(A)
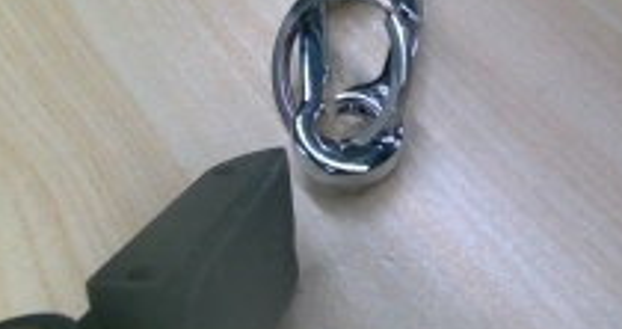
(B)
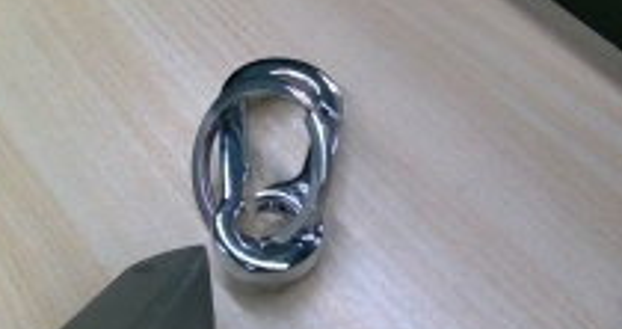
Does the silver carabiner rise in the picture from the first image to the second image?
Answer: no
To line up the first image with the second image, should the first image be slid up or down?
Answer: down
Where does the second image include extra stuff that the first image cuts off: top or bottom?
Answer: top
